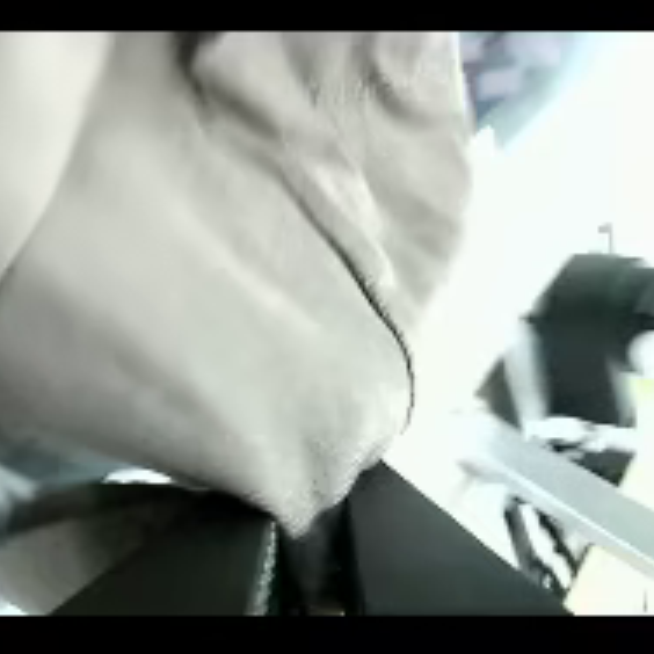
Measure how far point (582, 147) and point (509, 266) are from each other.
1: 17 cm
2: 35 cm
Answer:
1
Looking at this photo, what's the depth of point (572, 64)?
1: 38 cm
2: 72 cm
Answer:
2
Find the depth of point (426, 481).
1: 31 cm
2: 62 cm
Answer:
2
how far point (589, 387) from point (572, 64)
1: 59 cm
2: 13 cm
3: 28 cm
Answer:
3
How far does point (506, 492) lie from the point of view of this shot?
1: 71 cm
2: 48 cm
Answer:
1
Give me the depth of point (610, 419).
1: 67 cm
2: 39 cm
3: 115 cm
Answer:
1
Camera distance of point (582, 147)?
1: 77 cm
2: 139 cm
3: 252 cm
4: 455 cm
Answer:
1
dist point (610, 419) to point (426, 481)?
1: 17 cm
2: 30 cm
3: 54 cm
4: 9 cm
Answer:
1
